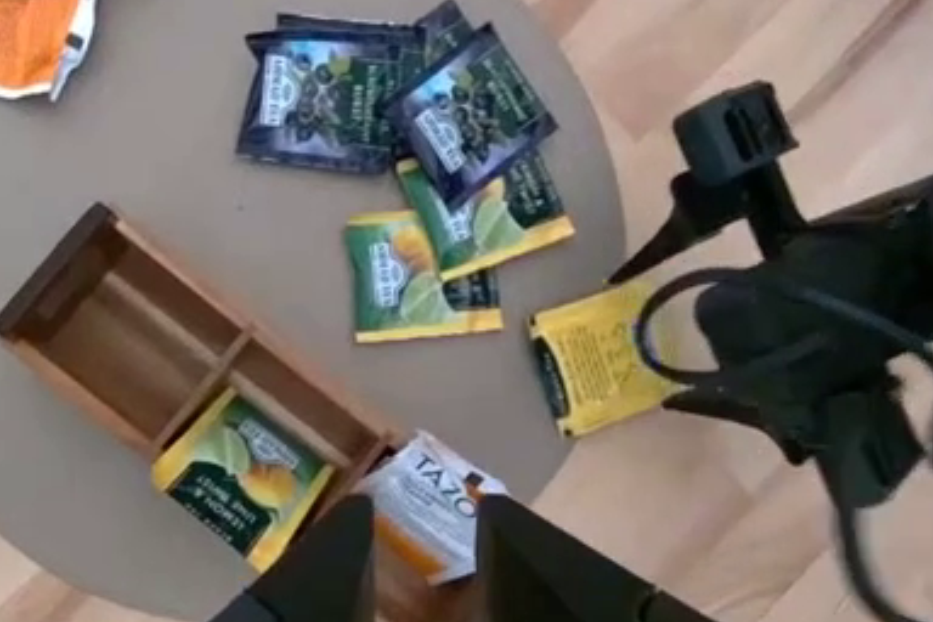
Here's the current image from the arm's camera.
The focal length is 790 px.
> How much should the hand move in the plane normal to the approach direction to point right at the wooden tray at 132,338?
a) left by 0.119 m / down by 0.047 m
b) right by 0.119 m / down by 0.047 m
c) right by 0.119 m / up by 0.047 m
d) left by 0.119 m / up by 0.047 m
a
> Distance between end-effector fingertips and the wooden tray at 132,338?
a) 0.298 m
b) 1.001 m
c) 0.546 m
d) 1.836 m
a
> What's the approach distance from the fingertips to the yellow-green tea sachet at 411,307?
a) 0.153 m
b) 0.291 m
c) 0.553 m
b
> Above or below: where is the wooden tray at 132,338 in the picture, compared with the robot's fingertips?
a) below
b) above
b
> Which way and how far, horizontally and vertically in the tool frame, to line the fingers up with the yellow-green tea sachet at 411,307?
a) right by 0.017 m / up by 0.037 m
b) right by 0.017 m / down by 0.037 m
b
